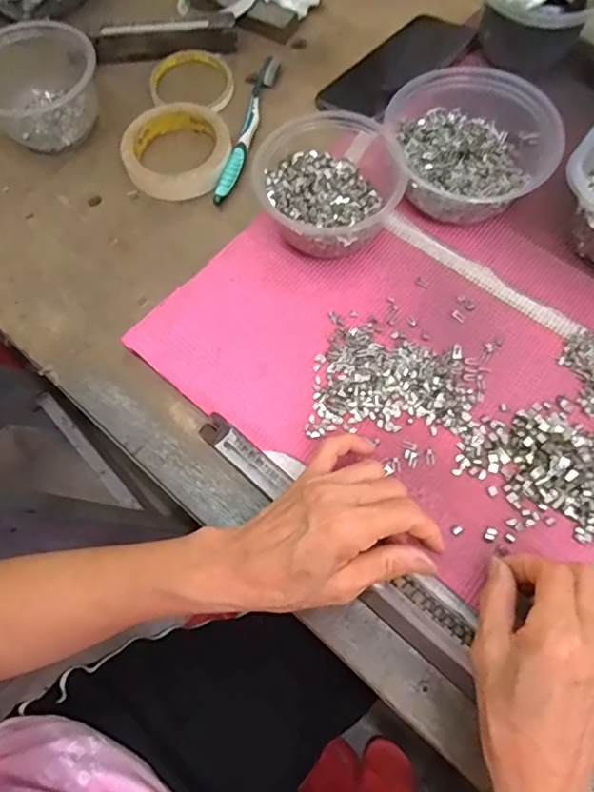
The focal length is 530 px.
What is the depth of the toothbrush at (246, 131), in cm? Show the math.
Edge pixels: (274, 57), (218, 205)
True size across the view ~ 15.0 cm
Size in the image = sqrt((274 - 218)**2 + (205 - 57)**2) = 158 px
Distance from the camera = focal length * true size / size in the image = 530 * 15.0 / 158 = 50.3 cm
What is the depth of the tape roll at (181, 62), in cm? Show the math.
Edge pixels: (149, 81), (234, 81)
True size across the view ~ 8.6 cm
Size in the image = 234 - 149 = 85 px
Distance from the camera = focal length * true size / size in the image = 530 * 8.6 / 85 = 53.6 cm
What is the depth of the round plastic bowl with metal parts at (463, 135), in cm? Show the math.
Edge pixels: (384, 124), (563, 124)
True size across the view ~ 14.7 cm
Size in the image = 563 - 384 = 179 px
Distance from the camera = focal length * true size / size in the image = 530 * 14.7 / 179 = 43.5 cm
